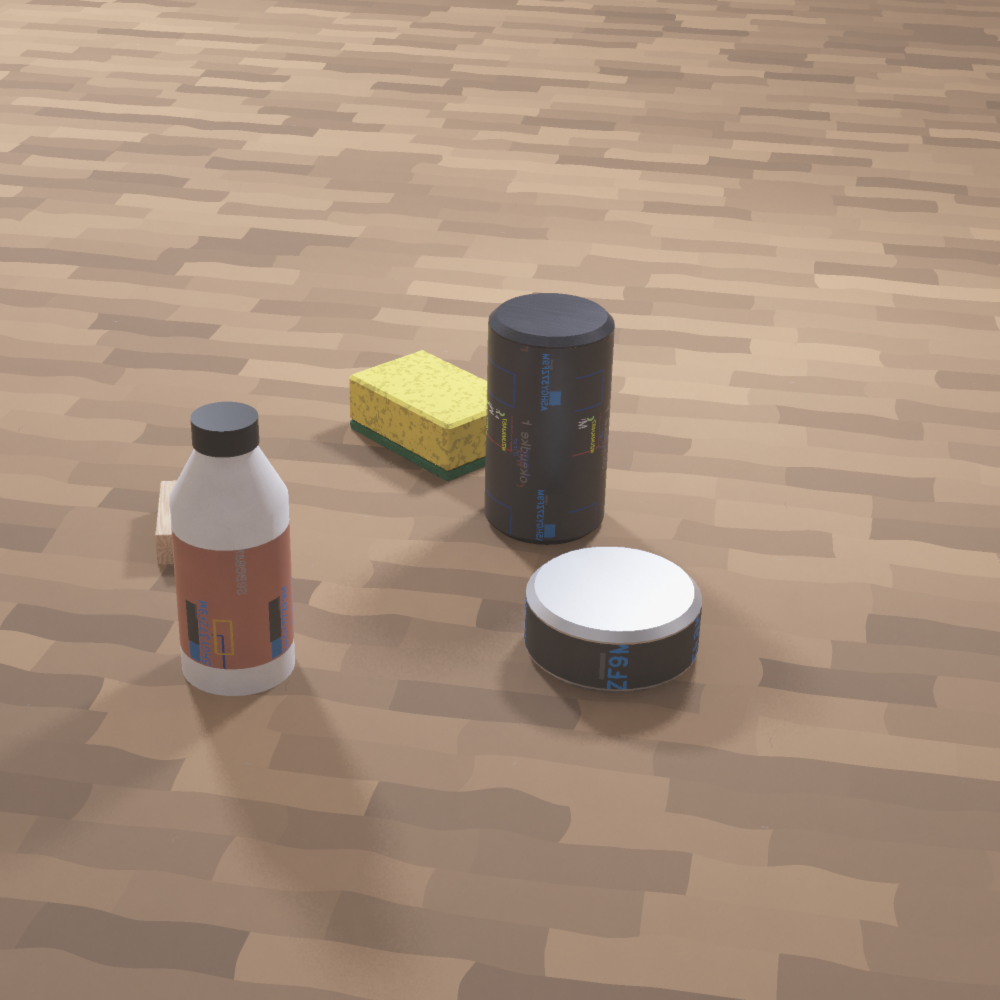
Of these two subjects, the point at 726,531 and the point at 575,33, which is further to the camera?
the point at 575,33

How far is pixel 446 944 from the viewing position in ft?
2.298

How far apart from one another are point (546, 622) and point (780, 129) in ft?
2.989

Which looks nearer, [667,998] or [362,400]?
[667,998]

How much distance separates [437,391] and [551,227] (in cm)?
38.4

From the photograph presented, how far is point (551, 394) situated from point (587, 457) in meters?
0.045

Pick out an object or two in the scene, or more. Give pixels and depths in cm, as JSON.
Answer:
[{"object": "sponge", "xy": [423, 413], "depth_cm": 102.9}]

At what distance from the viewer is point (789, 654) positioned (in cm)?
88.3

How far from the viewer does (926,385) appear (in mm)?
1160

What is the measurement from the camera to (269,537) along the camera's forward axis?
31.96 inches

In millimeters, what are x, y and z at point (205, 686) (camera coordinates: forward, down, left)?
(844, 87, 138)

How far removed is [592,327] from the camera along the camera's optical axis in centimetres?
92.4

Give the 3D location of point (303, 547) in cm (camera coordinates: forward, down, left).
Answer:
(96.4, 2.5, 10.5)

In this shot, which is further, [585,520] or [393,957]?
[585,520]

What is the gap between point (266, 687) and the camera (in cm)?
84.7

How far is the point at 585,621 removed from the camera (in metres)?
0.841

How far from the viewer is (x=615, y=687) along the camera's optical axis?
845mm

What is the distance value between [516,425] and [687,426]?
7.65 inches
